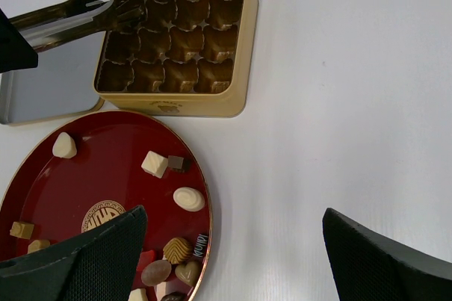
remaining stroke from fingertips to the lid seen at [55, 90] (cm) ... 30.5
remaining stroke from fingertips to the round red plate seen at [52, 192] (cm) ... 16.0
sideways offset of the lid seen at [55, 90] from fingertips (cm; count right as positive) ... -27.9
required lateral move for the round red plate ... left
